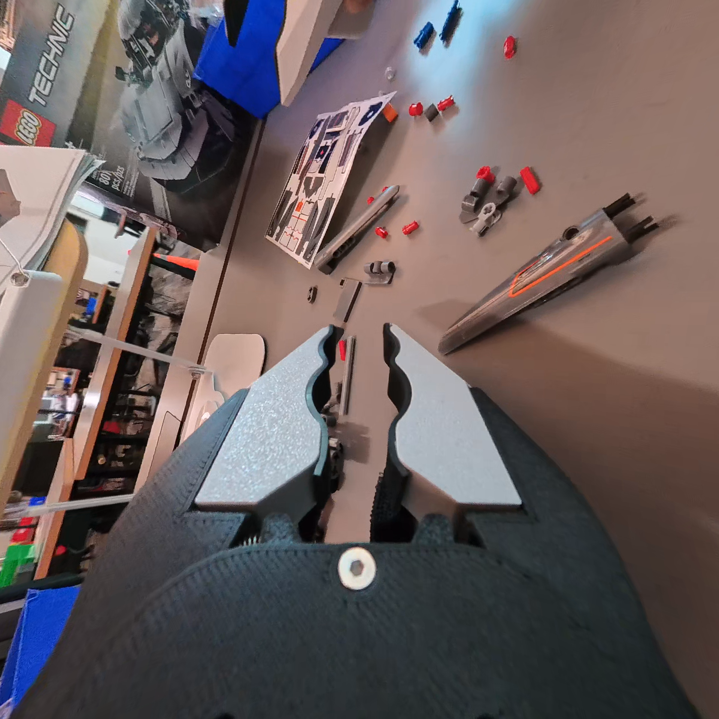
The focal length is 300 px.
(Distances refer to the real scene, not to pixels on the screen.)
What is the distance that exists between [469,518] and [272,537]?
0.038 m

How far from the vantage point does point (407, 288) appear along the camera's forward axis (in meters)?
0.192

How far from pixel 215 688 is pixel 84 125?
591 mm

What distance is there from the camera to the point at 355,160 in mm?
270

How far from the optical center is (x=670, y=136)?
0.378ft

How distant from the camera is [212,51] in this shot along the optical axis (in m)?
0.392

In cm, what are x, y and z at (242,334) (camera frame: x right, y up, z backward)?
(-13.7, 2.9, -35.2)

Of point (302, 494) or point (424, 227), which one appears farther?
point (424, 227)

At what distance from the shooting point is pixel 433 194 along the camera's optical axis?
19.5 cm

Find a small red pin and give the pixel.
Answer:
(342, 349)

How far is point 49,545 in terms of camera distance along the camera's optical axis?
1.256 meters

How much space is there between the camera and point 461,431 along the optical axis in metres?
0.079

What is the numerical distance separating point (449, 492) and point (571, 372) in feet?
0.293

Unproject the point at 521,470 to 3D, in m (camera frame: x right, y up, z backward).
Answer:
(0.037, -0.025, -0.069)

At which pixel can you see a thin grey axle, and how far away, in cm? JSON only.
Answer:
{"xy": [347, 375], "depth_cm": 20.7}

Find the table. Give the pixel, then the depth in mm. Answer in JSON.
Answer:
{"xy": [583, 428], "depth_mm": 114}

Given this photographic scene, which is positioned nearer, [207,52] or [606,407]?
[606,407]

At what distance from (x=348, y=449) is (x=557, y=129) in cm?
20.5

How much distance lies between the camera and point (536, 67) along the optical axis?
0.535ft

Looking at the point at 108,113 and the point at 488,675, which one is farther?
the point at 108,113
